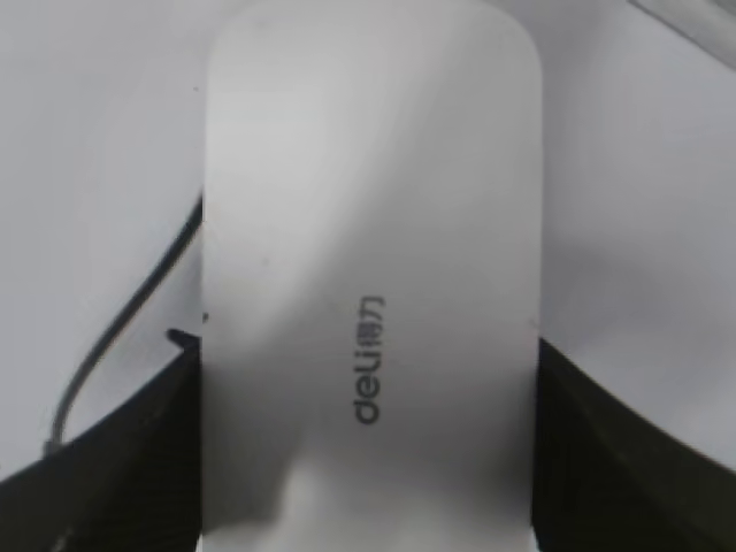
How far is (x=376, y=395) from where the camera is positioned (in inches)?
3.83

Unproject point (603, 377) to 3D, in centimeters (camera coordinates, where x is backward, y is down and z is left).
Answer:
(-14.1, 3.0, -5.8)

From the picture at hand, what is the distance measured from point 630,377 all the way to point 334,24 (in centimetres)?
10.9

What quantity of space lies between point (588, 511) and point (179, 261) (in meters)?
0.106

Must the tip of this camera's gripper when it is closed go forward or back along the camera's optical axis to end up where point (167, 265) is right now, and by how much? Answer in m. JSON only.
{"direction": "forward", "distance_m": 0.021}

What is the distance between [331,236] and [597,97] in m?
0.084

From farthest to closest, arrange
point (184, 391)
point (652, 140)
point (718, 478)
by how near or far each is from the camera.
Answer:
point (652, 140)
point (184, 391)
point (718, 478)

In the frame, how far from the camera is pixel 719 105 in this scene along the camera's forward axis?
0.466ft

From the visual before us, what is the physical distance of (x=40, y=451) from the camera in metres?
0.146

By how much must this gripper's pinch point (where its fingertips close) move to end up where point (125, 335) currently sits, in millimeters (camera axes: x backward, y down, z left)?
(-23, -5, 61)

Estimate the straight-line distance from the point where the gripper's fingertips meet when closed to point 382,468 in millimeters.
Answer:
26

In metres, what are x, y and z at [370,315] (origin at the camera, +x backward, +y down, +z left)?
(-0.097, 0.010, 0.000)

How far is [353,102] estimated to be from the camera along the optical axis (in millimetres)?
96

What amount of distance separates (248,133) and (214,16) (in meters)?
0.057

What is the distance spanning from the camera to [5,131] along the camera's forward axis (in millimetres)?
139

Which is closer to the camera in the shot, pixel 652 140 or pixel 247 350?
pixel 247 350

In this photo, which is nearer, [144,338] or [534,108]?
[534,108]

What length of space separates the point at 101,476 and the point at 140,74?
0.330 feet

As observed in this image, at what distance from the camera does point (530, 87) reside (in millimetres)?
97

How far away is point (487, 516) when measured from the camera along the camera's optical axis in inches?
3.92

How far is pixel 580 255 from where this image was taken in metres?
0.139

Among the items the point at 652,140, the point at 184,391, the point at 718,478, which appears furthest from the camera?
the point at 652,140

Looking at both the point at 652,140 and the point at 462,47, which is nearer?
the point at 462,47

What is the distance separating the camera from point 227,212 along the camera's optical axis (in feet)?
0.321

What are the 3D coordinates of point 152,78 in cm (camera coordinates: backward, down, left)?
(-13.8, -4.3, 5.3)

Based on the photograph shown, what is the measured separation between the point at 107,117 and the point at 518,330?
4.30 inches

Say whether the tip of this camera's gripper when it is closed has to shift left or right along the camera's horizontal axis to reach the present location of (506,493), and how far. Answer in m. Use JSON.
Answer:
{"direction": "right", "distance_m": 0.025}
